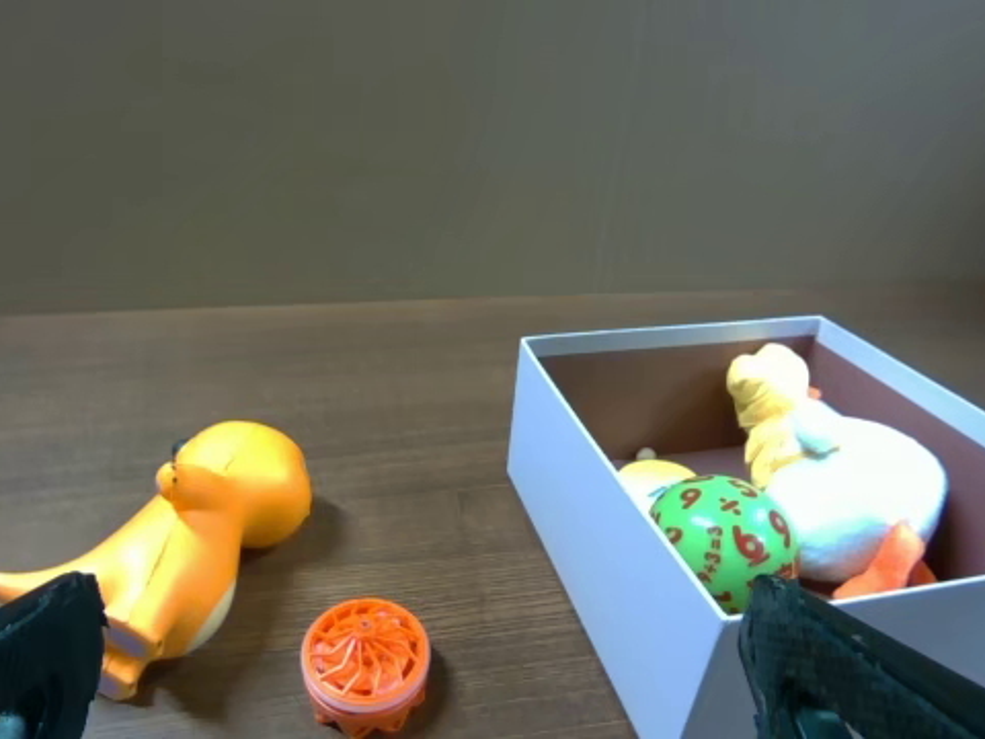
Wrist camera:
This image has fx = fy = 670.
1. If you stood in front of the camera, facing it, which way, right or left, would you turn your head to look straight at the green ball at <723, 524>?
left
2. Relative to the gripper in the camera image, which side does the green ball at <723, 524> leave unoccupied, right or left?
left
